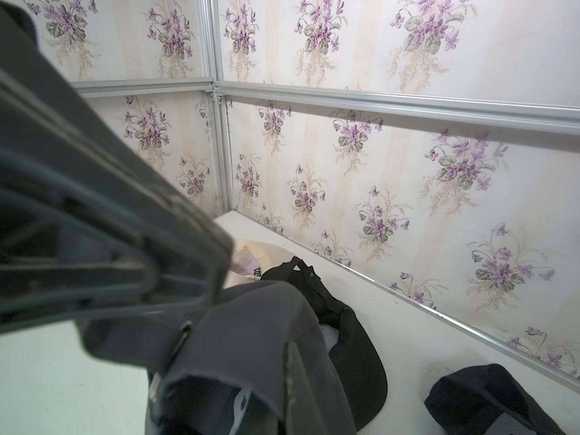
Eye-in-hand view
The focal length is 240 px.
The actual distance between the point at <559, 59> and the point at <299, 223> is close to 56.1cm.
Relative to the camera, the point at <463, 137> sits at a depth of 45.1cm.
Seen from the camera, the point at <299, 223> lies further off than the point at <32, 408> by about 38.9cm.
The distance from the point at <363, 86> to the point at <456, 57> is 15.6cm.
